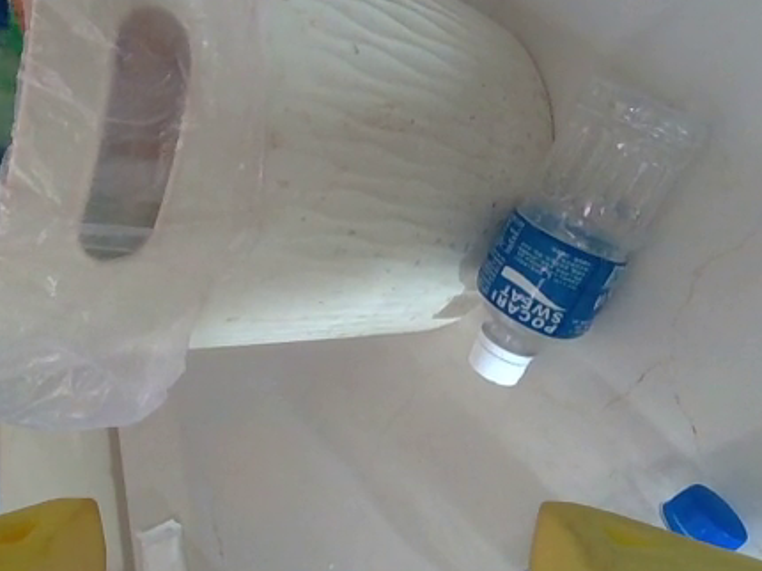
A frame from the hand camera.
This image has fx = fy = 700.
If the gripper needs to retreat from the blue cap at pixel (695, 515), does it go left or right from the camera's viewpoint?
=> left
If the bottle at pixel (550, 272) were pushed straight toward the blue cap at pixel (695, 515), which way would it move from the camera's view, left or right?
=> right
